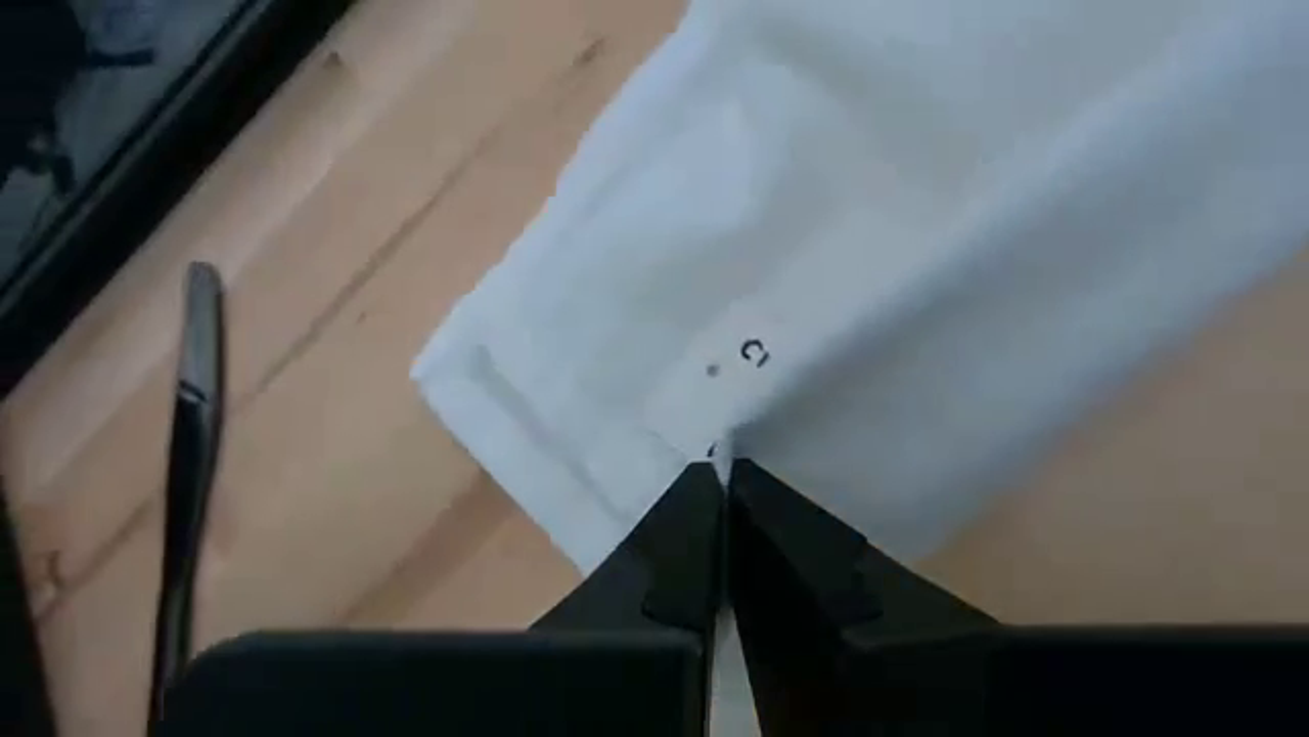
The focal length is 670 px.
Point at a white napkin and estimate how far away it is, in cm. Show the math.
Position in the image: (911, 203)
Opposite edges: (477, 286), (1246, 286)
Apparent size = 1246 - 477 = 769 px
True size ≈ 16.8 cm
Distance = focal length * true size / apparent size = 670 * 16.8 / 769 = 14.6 cm
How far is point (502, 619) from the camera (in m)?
0.161
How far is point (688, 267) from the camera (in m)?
0.156
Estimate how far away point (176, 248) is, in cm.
24.7
